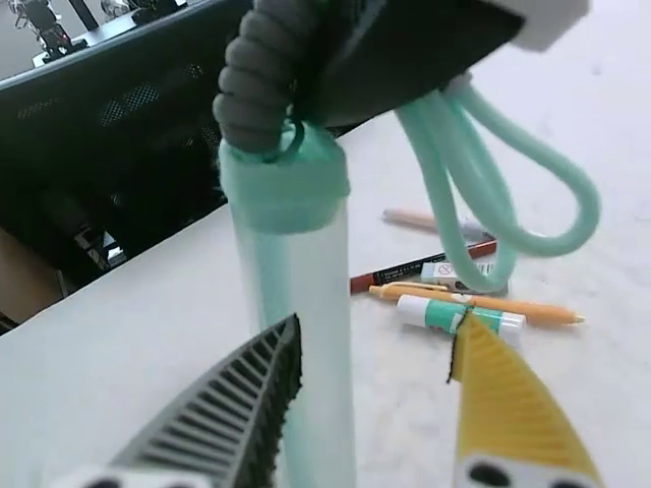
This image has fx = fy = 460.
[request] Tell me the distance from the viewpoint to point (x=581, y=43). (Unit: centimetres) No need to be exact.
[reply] 52 cm.
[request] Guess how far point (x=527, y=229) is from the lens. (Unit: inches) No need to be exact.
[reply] 13 in.
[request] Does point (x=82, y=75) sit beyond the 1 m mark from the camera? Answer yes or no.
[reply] No.
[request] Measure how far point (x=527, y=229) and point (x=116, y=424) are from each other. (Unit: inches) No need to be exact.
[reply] 13 in.
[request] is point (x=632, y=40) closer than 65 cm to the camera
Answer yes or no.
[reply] Yes.
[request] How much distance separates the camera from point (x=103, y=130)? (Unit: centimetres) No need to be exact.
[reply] 54 cm.
